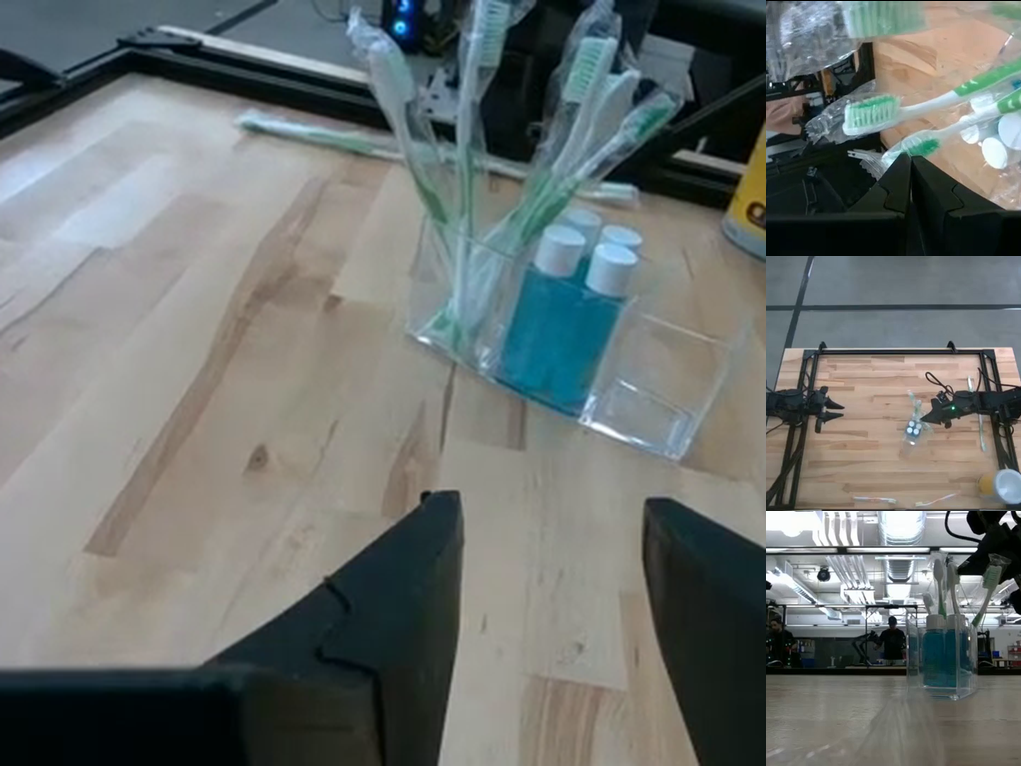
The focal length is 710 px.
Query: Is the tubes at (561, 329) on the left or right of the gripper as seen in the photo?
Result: Right
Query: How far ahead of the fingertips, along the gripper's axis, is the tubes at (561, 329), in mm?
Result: 233 mm
